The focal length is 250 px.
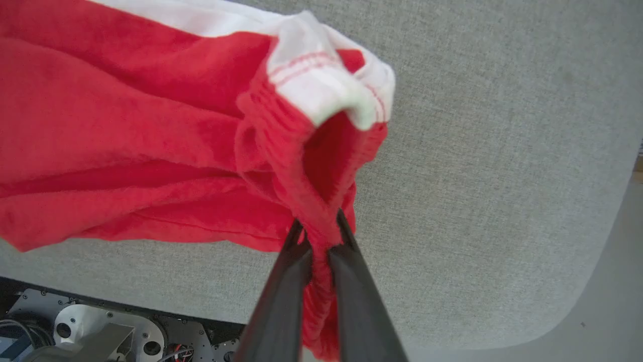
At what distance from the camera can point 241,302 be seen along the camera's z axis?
18.5cm

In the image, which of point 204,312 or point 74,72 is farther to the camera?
point 204,312

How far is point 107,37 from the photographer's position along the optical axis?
121 millimetres

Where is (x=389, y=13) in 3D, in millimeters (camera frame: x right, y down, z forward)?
(41, -98, 144)

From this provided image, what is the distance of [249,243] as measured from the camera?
0.524ft

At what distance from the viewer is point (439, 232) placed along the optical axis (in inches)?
7.02

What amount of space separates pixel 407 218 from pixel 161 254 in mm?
170

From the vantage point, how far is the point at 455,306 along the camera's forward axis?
0.201 meters

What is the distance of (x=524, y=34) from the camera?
0.161 m

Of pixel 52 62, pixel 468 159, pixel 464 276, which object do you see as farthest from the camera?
pixel 464 276

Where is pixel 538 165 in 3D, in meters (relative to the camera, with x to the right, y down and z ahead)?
(0.162, -0.011, 0.180)

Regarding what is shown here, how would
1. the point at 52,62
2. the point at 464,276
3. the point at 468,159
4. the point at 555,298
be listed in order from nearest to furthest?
the point at 52,62 < the point at 468,159 < the point at 464,276 < the point at 555,298

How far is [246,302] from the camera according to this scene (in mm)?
185

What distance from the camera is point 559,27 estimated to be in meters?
0.166

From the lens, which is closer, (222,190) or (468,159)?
(222,190)

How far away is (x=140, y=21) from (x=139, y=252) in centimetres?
14.0

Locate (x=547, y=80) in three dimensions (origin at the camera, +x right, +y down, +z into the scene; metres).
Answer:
(0.162, -0.071, 0.170)

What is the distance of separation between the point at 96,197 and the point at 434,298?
238 mm

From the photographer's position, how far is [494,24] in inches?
6.15

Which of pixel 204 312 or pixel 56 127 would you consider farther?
pixel 204 312

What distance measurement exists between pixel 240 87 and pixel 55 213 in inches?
4.99

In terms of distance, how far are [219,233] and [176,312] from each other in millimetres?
91

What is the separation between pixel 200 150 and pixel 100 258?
0.120 m
